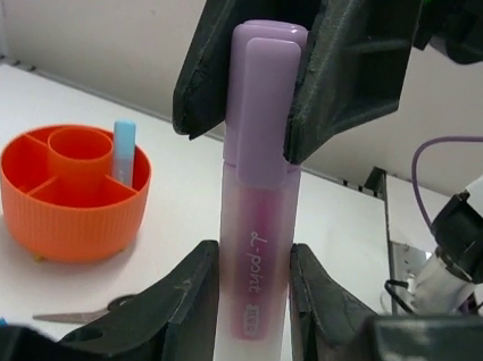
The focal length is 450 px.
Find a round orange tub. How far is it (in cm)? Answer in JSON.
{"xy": [68, 212], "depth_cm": 41.0}
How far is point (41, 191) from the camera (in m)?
0.421
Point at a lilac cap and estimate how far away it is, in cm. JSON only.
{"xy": [268, 48], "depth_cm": 11.1}
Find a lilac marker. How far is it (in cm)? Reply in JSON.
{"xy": [260, 184], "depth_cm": 12.8}
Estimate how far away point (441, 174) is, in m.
0.829
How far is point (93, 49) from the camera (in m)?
0.797
